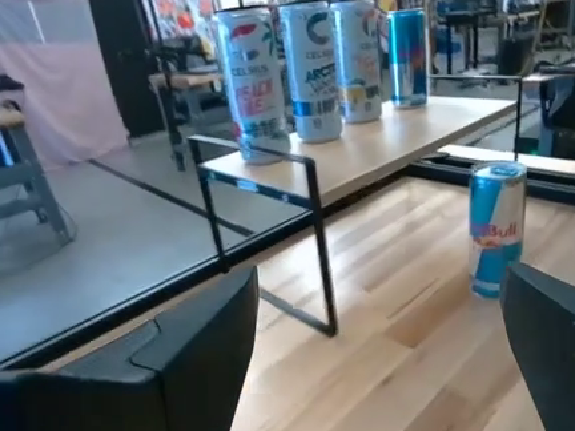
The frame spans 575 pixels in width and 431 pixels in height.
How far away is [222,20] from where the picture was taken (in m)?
0.418

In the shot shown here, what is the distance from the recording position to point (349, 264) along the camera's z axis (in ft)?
1.772

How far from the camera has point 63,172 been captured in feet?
15.481

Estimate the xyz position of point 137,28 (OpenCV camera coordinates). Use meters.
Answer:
(-1.625, -2.055, 4.901)

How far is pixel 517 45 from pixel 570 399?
20.712 feet

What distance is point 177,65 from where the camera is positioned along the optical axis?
3799 millimetres

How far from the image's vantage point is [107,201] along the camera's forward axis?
12.051 feet

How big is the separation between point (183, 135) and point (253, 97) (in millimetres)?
3870

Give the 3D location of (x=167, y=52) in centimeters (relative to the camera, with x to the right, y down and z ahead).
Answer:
(-100.6, -138.2, 376.3)

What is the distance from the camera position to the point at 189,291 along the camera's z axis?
0.544 m

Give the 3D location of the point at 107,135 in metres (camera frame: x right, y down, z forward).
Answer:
(-1.972, -0.893, 5.003)

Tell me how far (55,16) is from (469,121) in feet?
16.376

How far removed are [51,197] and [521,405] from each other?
10.530 feet

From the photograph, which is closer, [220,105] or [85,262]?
[85,262]

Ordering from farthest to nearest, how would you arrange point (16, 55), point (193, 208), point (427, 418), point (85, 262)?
point (16, 55) → point (193, 208) → point (85, 262) → point (427, 418)

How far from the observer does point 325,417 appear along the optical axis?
1.112 ft

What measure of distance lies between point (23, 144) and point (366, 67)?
2907mm

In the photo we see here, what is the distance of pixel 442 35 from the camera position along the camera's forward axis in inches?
207.44

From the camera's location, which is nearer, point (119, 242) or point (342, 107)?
point (342, 107)

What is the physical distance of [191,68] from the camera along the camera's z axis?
379.3 cm

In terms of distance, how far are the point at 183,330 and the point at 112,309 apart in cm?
47.8

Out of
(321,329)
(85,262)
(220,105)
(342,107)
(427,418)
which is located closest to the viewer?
(427,418)
